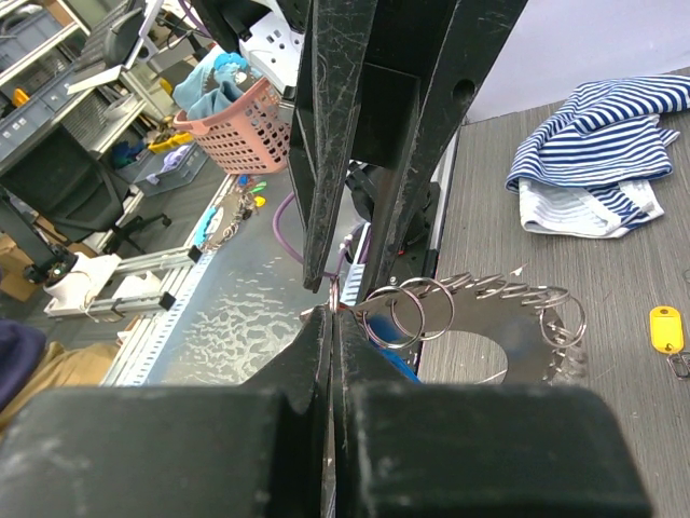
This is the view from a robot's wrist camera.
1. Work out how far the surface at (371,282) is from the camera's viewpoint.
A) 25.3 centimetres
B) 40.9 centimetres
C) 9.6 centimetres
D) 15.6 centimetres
D
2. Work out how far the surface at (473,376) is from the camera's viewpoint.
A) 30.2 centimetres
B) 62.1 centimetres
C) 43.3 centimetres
C
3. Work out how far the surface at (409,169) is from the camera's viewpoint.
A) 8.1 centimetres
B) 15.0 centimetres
B
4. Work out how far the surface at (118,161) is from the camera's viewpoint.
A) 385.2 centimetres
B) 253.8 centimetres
A
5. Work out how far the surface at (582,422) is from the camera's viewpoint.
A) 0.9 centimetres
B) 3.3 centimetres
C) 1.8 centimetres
B
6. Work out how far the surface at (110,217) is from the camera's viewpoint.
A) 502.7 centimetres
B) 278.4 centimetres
B
